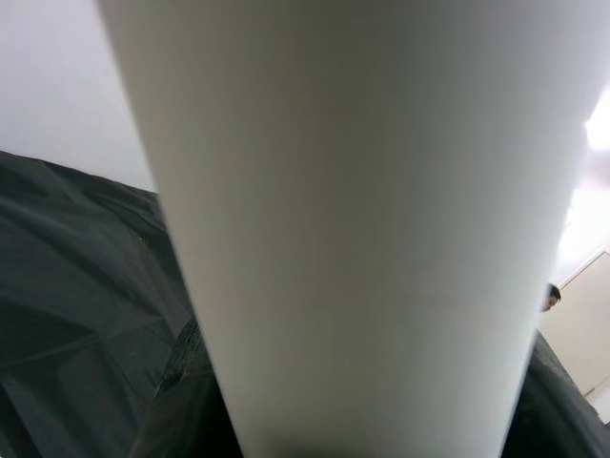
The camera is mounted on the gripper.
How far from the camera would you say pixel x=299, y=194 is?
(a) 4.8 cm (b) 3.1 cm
a
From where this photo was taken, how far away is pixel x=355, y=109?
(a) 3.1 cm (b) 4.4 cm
b
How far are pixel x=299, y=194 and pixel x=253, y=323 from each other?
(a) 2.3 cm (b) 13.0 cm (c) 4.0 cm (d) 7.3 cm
a
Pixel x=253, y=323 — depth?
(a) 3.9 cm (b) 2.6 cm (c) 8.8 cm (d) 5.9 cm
d
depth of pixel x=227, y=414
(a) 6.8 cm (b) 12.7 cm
a
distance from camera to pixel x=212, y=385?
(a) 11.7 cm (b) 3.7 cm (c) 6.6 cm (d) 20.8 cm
c
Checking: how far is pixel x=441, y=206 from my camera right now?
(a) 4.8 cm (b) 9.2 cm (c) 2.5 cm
a
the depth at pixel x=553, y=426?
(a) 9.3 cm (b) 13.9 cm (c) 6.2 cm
c
